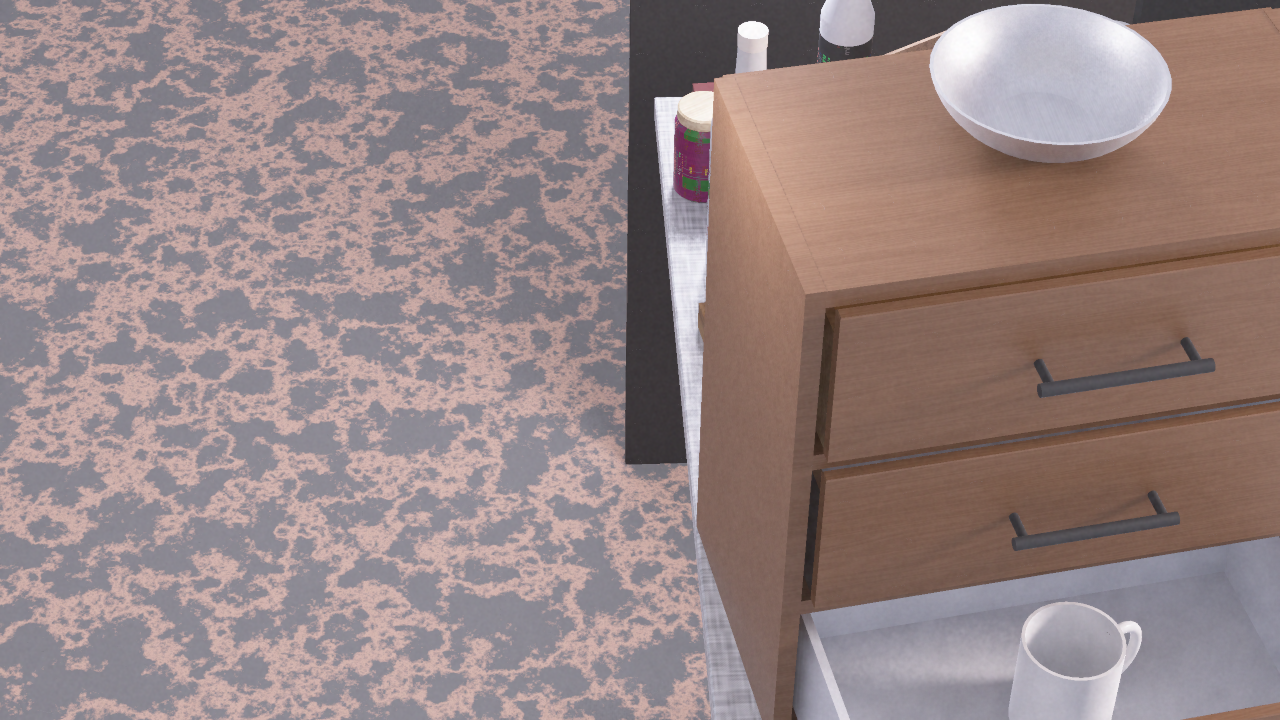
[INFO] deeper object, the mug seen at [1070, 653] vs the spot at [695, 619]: the spot at [695, 619]
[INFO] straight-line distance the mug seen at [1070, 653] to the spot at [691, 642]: 4 ft
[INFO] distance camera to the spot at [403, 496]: 12 ft
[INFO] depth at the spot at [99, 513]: 12 ft
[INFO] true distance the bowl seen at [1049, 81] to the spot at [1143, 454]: 1 ft
